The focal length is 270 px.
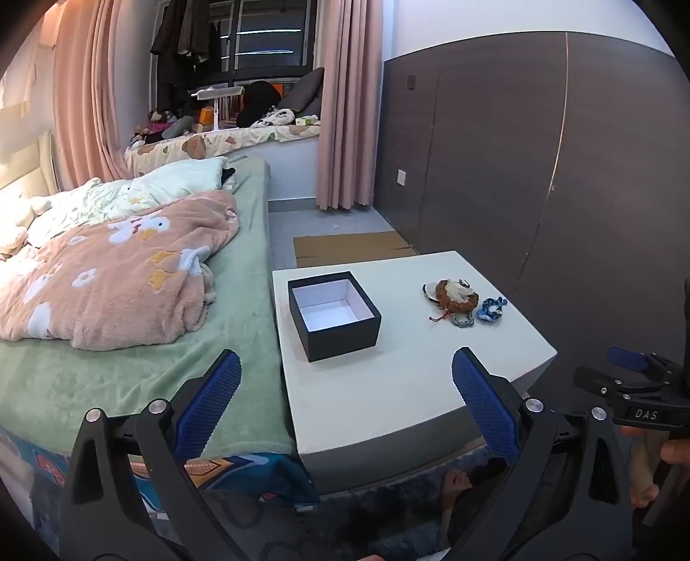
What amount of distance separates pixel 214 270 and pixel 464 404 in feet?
1.749

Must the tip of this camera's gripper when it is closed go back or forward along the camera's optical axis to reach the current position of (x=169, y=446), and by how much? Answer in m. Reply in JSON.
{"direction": "back", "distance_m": 0.082}

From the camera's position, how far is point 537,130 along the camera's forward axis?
598 mm

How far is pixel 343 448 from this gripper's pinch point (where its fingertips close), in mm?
208

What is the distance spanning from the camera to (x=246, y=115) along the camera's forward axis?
1667mm

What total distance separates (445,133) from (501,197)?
18.70 inches

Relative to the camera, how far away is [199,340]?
1.198 feet

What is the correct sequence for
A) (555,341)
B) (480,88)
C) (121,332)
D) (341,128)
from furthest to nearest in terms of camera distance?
(341,128) → (480,88) → (555,341) → (121,332)

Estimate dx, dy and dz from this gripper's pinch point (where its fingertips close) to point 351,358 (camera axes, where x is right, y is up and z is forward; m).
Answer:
(0.009, -0.081, 0.235)

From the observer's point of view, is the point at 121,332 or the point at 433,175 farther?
the point at 433,175

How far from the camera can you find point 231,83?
6.467 ft

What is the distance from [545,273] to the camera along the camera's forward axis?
0.685 m

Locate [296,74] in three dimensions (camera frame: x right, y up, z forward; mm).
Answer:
(-497, 2069, 2104)

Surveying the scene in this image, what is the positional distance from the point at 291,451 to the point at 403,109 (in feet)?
5.729

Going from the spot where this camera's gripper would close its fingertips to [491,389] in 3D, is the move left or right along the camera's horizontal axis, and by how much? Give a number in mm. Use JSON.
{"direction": "right", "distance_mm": 49}

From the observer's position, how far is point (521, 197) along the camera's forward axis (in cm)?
74.4

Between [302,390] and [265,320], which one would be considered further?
[265,320]

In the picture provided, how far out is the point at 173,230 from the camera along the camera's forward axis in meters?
0.513

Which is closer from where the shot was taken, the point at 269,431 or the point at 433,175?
the point at 269,431

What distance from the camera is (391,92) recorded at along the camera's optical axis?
1485 millimetres

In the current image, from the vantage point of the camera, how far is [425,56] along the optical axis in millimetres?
1031

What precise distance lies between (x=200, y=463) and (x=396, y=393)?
0.849 feet

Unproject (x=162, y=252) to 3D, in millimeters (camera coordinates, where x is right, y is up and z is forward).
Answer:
(-347, 46, 418)

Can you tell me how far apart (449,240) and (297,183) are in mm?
1224

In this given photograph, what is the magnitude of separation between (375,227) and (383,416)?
1615mm

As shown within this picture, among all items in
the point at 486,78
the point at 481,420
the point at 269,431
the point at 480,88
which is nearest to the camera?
the point at 481,420

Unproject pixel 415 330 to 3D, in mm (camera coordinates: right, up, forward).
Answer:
(114, -88, 416)
